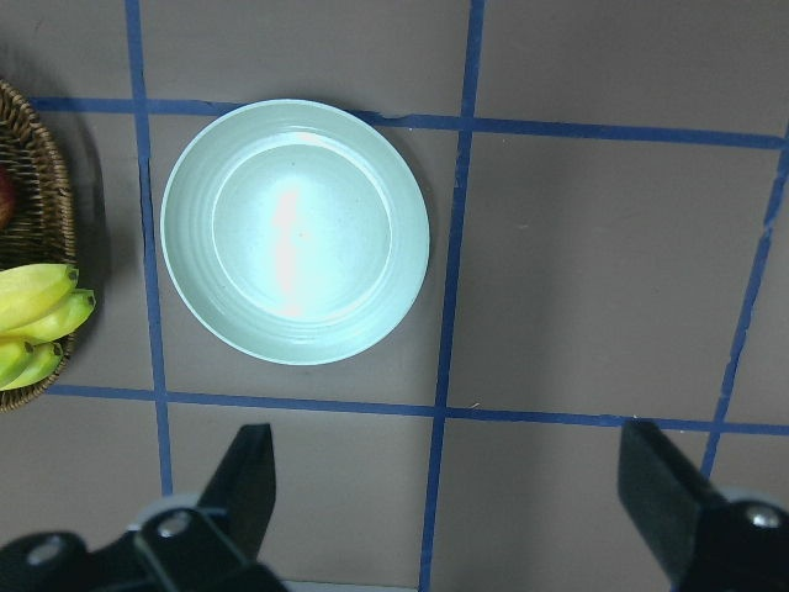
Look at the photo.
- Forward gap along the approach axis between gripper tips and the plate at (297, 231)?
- 11.2 in
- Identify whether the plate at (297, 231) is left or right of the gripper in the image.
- Left
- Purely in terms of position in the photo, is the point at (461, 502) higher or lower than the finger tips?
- Lower
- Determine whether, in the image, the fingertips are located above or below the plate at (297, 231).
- Below
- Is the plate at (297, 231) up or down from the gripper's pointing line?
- Up
